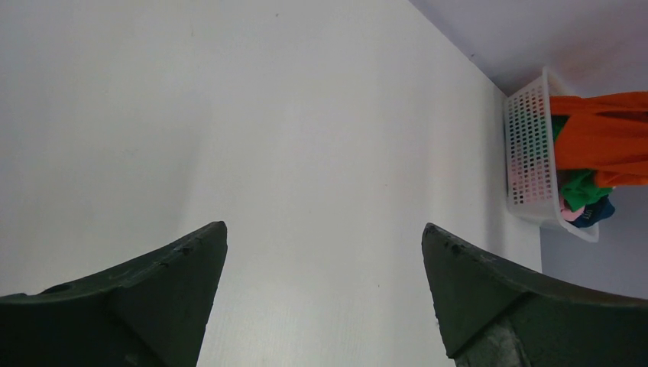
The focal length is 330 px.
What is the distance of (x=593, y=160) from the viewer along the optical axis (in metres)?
0.599

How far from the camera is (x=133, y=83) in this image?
0.287 metres

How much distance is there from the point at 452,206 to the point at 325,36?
0.349 m

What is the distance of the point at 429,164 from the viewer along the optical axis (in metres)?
0.545

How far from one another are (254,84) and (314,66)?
0.312 ft

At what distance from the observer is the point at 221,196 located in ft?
1.045

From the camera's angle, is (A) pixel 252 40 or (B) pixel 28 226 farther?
(A) pixel 252 40

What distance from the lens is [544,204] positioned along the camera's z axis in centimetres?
62.3

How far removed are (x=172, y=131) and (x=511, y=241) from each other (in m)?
0.687

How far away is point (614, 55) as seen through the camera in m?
0.665

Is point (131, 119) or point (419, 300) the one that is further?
point (419, 300)

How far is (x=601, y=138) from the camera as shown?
601 millimetres

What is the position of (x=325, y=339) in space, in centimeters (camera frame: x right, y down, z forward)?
(0.4, 17.7, 36.4)

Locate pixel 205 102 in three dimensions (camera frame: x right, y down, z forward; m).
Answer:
(-0.115, -0.076, 0.324)

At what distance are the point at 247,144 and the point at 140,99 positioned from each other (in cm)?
10.4

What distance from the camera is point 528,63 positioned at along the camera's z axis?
0.716 m

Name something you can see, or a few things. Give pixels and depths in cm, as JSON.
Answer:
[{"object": "orange cloth", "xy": [603, 138], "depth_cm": 59.8}, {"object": "basket", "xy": [527, 152], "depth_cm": 67.8}]

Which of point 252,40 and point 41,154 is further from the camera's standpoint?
point 252,40
